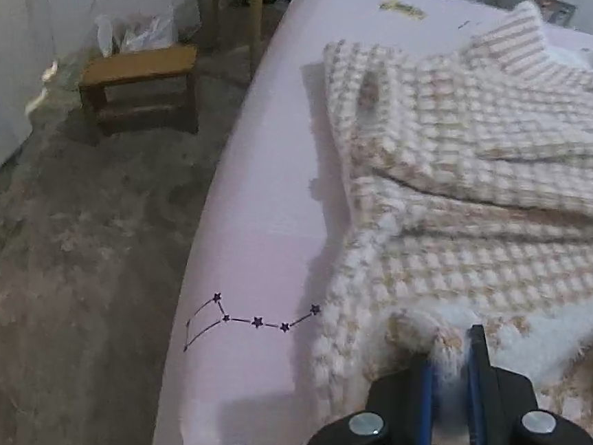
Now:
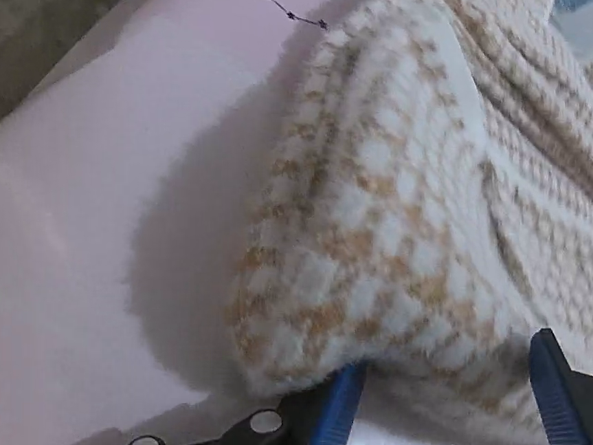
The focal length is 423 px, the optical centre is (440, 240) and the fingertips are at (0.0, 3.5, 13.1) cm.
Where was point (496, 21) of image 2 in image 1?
[477, 153]
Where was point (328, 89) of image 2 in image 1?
[333, 410]
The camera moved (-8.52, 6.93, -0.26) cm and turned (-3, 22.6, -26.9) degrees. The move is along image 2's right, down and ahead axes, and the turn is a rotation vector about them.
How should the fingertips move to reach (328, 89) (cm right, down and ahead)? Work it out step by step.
Same point in image 1: (333, 410)
Lens distortion: noticeable, but triangulation still works here
Corrected for the turn = (333, 410) rotated by (3, -22.6, 26.9) degrees = (51, 298)
Parallax in x = 51 − 328 = -277 px
Pixels from centre = 51 − 440 = -389 px
Depth = (focal length × move right − pixels from centre × move ahead) / parallax = (423 × (-8.52) − (-389) × (-0.26)) / (-277) = (-3603.96 − 101.14) / (-277) = -3705.1 / (-277) = 13.4 cm
Right of the camera ≈ -3.8 cm
Down from the camera ≈ -5.2 cm
From the fingertips = (right, down, depth) − fingertips = (-3.8, -5.2, 13.4) − (0.0, 3.5, 13.1) = (-3.8, -8.7, 0.3) cm
Between the fingers? no
